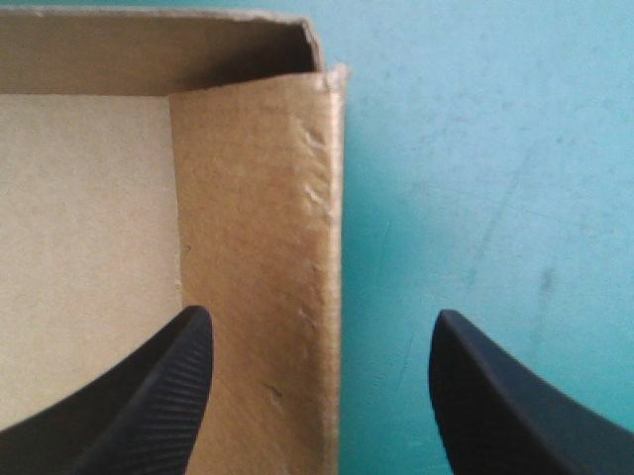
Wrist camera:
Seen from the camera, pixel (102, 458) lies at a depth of 0.063 metres.
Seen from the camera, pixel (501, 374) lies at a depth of 0.089 metres.
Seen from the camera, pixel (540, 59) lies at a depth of 0.197 metres.
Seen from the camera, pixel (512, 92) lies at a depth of 0.200 metres.
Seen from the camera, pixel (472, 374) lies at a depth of 0.094 metres.
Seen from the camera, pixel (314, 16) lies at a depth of 0.199 metres.
